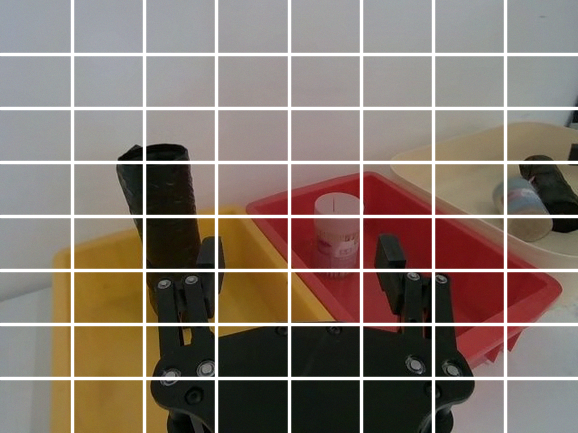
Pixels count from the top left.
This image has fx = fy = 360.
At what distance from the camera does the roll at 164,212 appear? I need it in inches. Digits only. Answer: 10.2
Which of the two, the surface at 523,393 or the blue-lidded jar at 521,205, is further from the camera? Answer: blue-lidded jar at 521,205
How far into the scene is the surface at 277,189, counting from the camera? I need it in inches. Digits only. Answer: 17.8
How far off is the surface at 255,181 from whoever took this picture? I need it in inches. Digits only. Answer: 16.9
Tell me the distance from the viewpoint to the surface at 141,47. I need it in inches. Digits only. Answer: 12.1
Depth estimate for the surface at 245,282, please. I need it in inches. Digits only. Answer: 15.4
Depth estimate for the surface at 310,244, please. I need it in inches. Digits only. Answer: 17.2
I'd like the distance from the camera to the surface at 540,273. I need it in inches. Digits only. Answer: 11.8
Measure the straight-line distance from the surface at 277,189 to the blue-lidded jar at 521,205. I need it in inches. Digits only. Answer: 12.9
